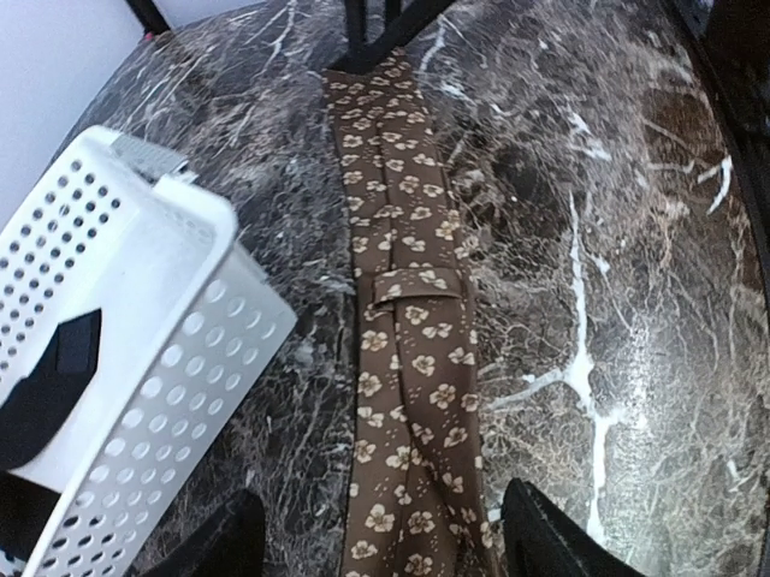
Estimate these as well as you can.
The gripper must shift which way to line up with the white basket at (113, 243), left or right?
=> left
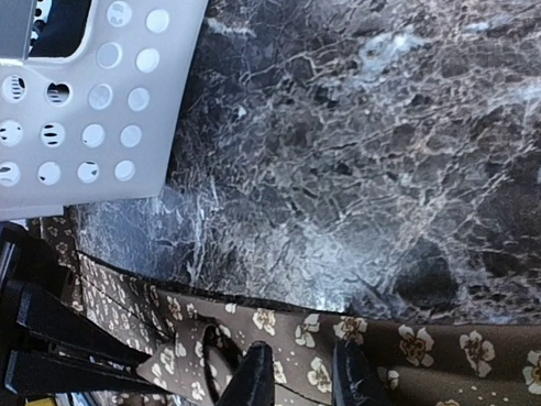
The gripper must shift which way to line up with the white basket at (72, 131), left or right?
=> left
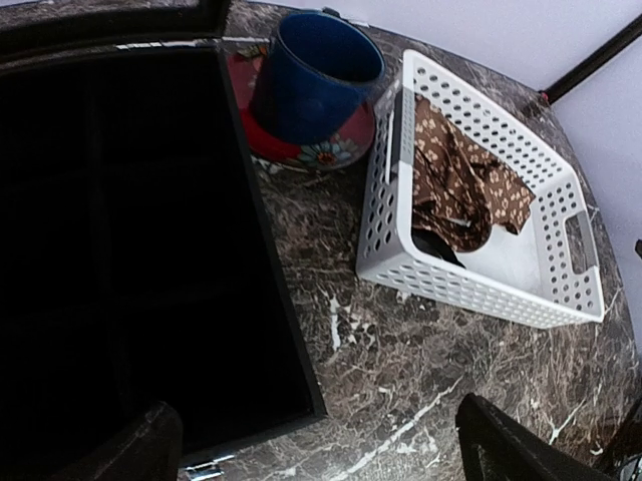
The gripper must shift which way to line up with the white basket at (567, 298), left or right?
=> right
